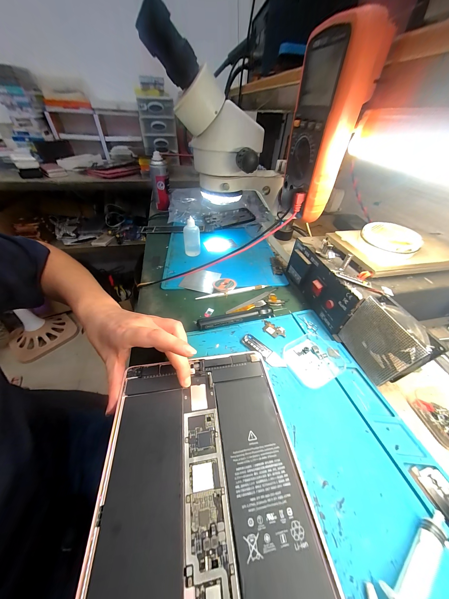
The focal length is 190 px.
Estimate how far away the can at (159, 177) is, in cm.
59.0
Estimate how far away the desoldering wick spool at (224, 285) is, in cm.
36.5
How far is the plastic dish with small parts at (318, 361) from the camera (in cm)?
26.3
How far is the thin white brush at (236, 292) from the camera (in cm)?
35.9
